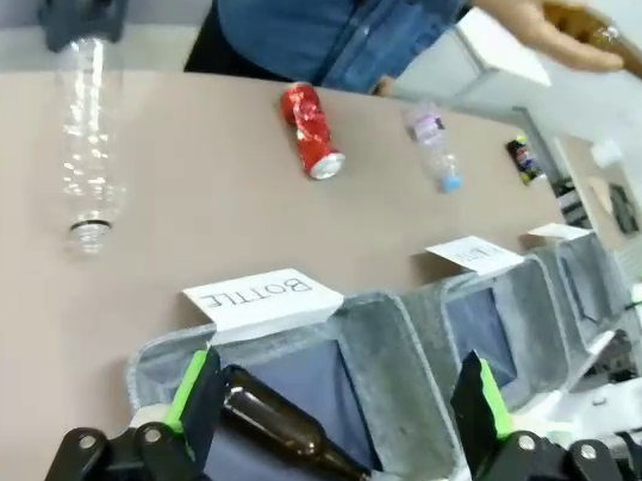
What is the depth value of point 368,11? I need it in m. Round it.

about 0.61 metres

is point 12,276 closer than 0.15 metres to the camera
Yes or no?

no

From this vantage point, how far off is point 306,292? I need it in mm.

about 444 millimetres

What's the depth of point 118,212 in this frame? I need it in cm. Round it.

about 45 centimetres

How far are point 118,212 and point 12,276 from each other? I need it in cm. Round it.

about 14 centimetres

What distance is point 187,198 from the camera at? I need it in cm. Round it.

about 50 centimetres

